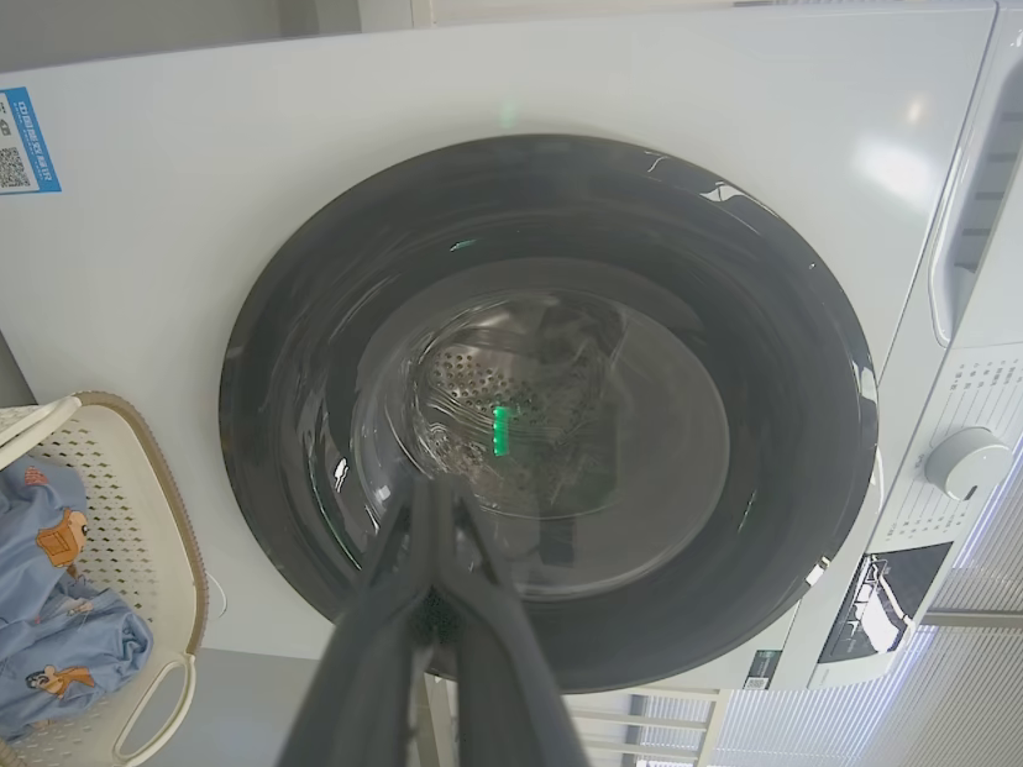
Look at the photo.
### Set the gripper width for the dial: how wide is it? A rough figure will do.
Best guess: 2 in.

